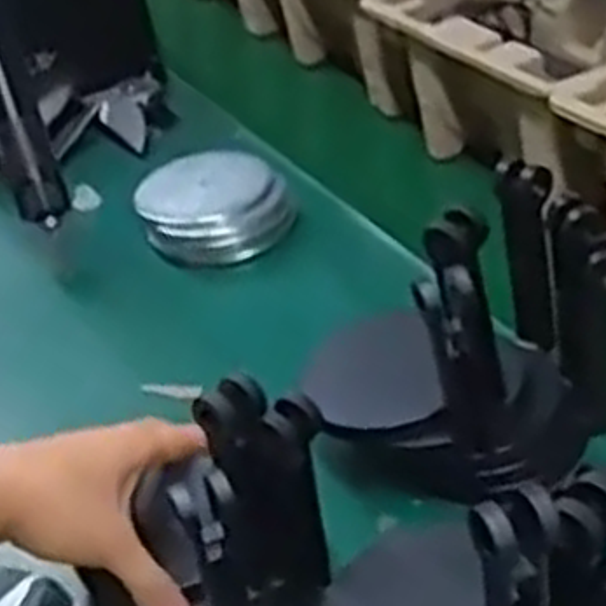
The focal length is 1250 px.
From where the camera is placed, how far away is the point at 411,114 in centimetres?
97.5

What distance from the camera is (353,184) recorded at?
1.069 metres

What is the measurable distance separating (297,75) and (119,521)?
684 millimetres

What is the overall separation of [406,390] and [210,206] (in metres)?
0.288

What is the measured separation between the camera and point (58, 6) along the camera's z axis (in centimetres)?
102.0

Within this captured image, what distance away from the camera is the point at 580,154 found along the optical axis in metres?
0.780

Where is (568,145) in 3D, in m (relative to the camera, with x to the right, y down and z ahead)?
(0.167, -0.099, 0.784)

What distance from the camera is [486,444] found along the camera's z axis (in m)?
0.598

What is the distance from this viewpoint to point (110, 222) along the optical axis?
0.949 m

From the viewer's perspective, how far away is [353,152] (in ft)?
3.516

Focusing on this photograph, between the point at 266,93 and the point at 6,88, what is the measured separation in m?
0.370

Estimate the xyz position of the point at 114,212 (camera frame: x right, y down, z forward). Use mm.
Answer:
(-137, -65, 957)

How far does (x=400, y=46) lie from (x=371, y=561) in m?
0.532

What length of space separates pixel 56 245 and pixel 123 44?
21.4cm

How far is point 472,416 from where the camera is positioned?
0.599 m

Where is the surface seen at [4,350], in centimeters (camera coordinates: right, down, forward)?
(-19.3, 3.2, 84.5)

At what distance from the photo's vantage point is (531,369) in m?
0.624
